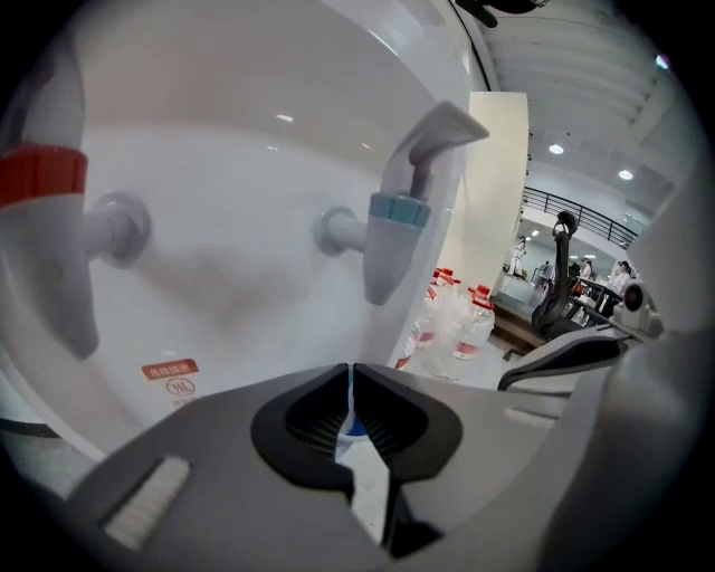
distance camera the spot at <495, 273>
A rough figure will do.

About 83 centimetres from the camera.

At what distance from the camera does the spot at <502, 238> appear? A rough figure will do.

Around 78 centimetres.

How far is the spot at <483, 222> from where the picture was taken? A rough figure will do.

It's 85 centimetres away.

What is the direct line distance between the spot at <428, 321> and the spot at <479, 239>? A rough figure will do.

Looks like 62 centimetres.

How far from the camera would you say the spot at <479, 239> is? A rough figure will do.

The depth is 88 centimetres.

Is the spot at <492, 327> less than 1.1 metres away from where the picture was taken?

Yes

